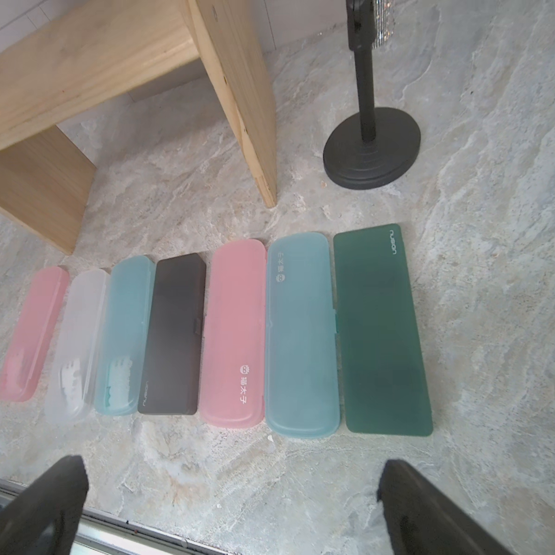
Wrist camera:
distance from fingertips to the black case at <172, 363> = 300 mm
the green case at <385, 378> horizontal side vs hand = right
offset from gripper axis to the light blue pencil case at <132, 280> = left 155 mm, down 106 mm
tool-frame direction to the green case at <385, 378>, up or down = down
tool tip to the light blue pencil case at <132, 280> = 412 mm
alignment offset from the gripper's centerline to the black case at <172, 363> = left 76 mm, down 155 mm
